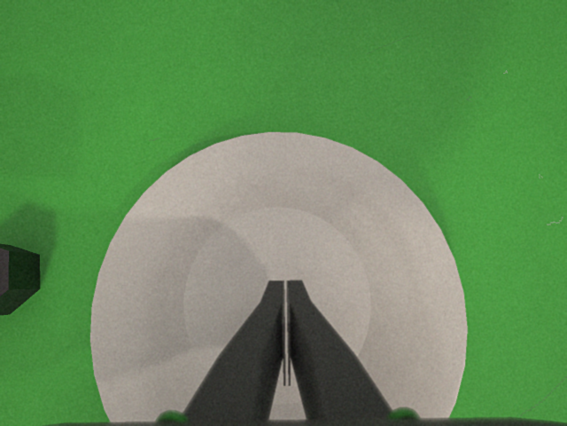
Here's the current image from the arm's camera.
- I'm checking: the spot at <388, 348> further than 26 centimeters from the camera? Write 1 for yes and 0 for no.
- 0
- From where the camera stands, is the spot at <45, 420> or the spot at <48, 50> closer? Tell me briefly.
- Pretty sure it's the spot at <45, 420>.
- Depth order question: does the spot at <157, 66> come after the plate at <257, 236> going away from the camera? Write 1 for yes and 0 for no.
- 1
- the depth at the spot at <145, 264>? Tell me briefly.
- About 13.3 centimeters from the camera.
- I'm wondering how far the spot at <145, 264> is from the plate at <257, 236>. Tell me briefly.
- Straight line: 5.5 centimeters.
- Report the point-to-point distance between the spot at <45, 420> and the spot at <67, 259>. Tell me briefly.
- Approximately 7.5 centimeters.
